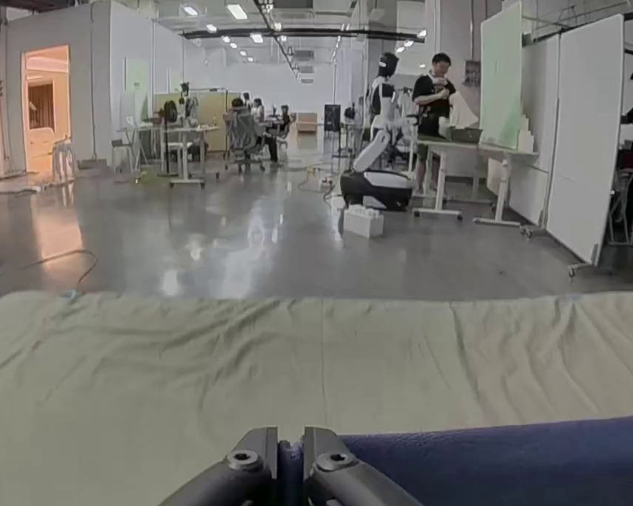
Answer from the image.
So how far away from us is point 352,92 in this picture?
That's 6.71 metres.
So how far away from us is point 297,119 in this picture?
That's 7.03 metres.
So how far away from us is point 449,331 in this picture?
That's 0.90 metres.
So how far away from us is point 236,395 in this picture?
That's 0.67 metres.
So how far away from us is point 58,183 in this picture?
That's 5.29 metres.
